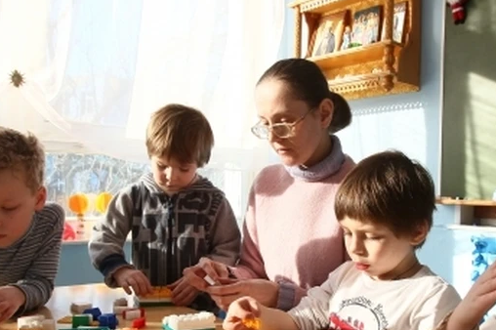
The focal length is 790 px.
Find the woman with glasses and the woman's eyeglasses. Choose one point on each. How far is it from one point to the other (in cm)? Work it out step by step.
Woman with glasses: pixel (288, 194), depth ≈ 174.9 cm
Woman's eyeglasses: pixel (277, 128), depth ≈ 163.9 cm
Gap in the image plane ≈ 13.5 cm
Depth gap = 174.9 − 163.9 = 11.0 cm
Straight-line distance = √(gap in the image plane² + depth gap²) = √(13.5² + 11.0²) = 17.4 cm
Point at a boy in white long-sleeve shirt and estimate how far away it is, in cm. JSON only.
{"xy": [370, 276], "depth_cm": 140.7}
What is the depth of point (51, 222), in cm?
168.9
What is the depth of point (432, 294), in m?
1.280
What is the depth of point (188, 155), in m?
1.787
